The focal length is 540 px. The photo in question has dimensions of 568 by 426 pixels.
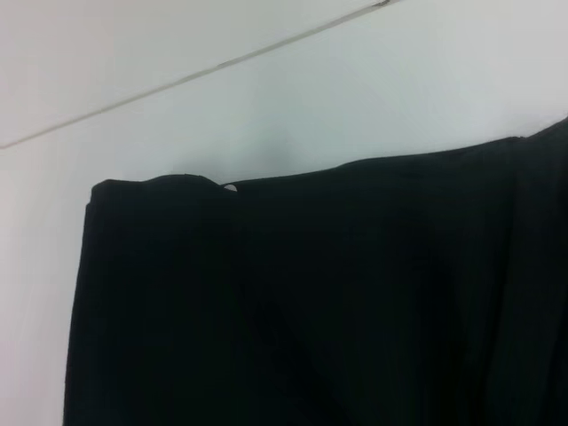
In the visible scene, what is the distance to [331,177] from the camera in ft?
0.894

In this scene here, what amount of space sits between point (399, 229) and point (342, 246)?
29mm

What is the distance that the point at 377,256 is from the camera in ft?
0.802

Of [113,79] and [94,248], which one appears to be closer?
[94,248]

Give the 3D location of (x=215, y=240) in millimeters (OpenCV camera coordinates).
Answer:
(-39, 13, 280)

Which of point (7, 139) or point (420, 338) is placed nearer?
point (420, 338)

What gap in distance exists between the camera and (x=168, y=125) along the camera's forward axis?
1.185ft

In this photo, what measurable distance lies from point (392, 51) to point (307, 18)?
0.220 feet

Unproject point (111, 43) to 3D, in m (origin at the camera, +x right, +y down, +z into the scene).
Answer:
(-0.141, -0.135, 0.428)

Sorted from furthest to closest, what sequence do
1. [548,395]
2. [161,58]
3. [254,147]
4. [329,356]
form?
[161,58] > [254,147] > [329,356] > [548,395]

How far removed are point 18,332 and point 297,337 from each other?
229 millimetres

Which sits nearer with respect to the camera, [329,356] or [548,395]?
[548,395]

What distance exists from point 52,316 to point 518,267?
29.2 cm

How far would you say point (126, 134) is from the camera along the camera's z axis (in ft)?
1.252

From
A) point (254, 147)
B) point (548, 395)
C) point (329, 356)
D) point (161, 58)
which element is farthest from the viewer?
point (161, 58)

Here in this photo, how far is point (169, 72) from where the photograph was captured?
378 mm

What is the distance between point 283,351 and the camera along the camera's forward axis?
0.821 ft

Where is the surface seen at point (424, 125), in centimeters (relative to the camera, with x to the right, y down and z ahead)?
(6.5, -4.3, 26.0)

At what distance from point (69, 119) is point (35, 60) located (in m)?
0.101

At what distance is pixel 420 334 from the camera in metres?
0.224

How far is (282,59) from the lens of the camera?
1.066ft

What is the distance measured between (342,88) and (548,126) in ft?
0.355

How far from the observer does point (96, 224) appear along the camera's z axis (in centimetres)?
28.6
